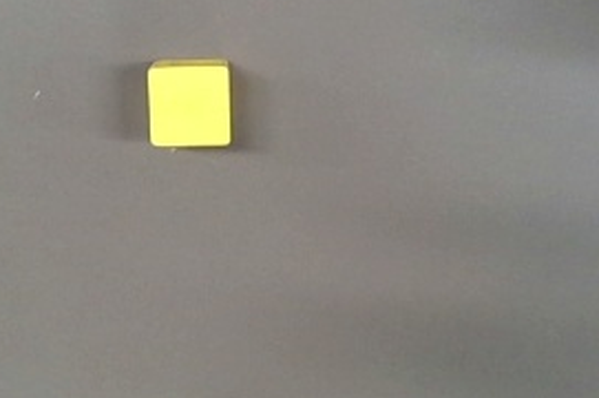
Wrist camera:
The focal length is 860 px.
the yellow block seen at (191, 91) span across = 4.9 centimetres
